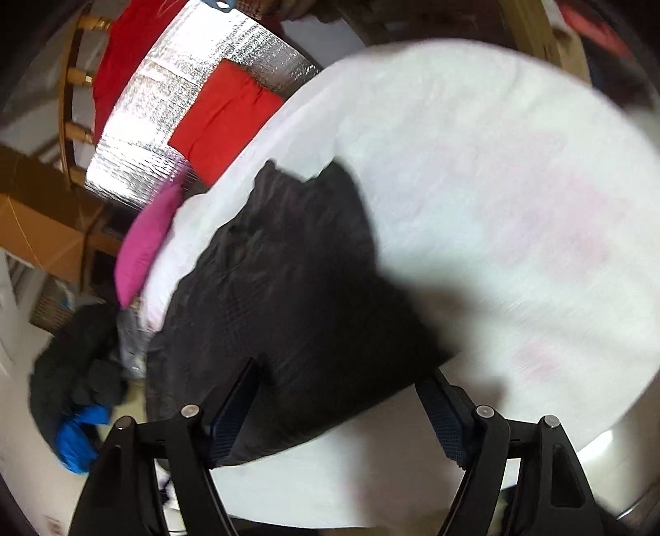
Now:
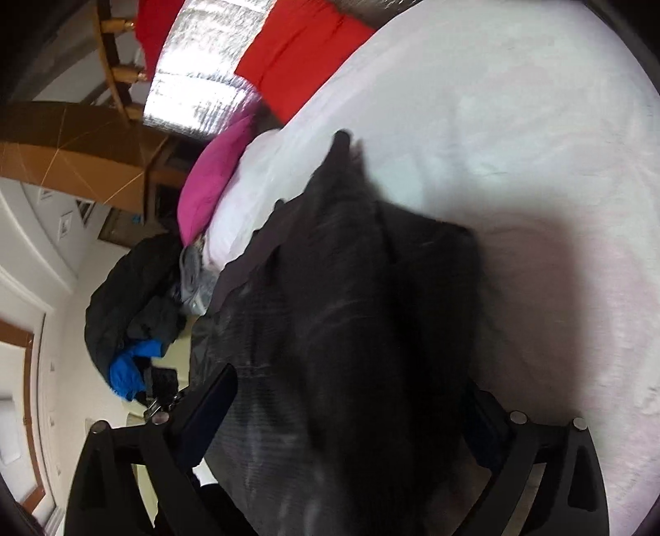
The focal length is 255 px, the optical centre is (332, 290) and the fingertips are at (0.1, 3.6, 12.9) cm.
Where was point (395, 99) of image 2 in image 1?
[303, 136]
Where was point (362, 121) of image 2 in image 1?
[282, 155]
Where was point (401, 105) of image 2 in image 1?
[308, 138]
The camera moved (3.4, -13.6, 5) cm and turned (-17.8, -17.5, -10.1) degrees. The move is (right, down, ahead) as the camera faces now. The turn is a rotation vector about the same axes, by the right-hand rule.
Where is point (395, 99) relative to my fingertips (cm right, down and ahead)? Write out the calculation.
In image 1: (303, 136)
Lens distortion: significant, but it mostly cancels in the depth
Without the rotation = (303, 136) rotated by (17.8, 17.5, 10.1) degrees = (431, -7)
Parallax in y = -7 - 99 = -106 px
Pixels from centre = -7 - 290 = -297 px
Depth = (focal length · move down - pixels from centre · move ahead) / parallax = (255 · (-13.6) - (-297) · 5) / (-106) = (-3468 - (-1485)) / (-106) = -1983 / (-106) = 18.7 cm
Right of the camera ≈ 6.0 cm
Down from the camera ≈ -18.2 cm
From the fingertips = (right, down, depth) - fingertips = (6.0, -18.2, 18.7) - (0.1, 3.6, 12.9) = (5.9, -21.8, 5.8) cm
Between the fingers? no
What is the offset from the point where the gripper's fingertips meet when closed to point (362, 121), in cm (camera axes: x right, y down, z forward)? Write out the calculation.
In image 1: (282, 155)
Lens distortion: significant, but it mostly cancels in the depth
Without the rotation = (282, 155) rotated by (17.8, 17.5, 10.1) degrees = (398, 27)
Parallax in y = 27 - 121 = -94 px
Pixels from centre = 27 - 290 = -263 px
Depth = (focal length · move down - pixels from centre · move ahead) / parallax = (255 · (-13.6) - (-263) · 5) / (-94) = (-3468 - (-1315)) / (-94) = -2153 / (-94) = 22.9 cm
Right of the camera ≈ 3.2 cm
Down from the camera ≈ -18.2 cm
From the fingertips = (right, down, depth) - fingertips = (3.2, -18.2, 22.9) - (0.1, 3.6, 12.9) = (3.1, -21.8, 10.0) cm
Between the fingers? no
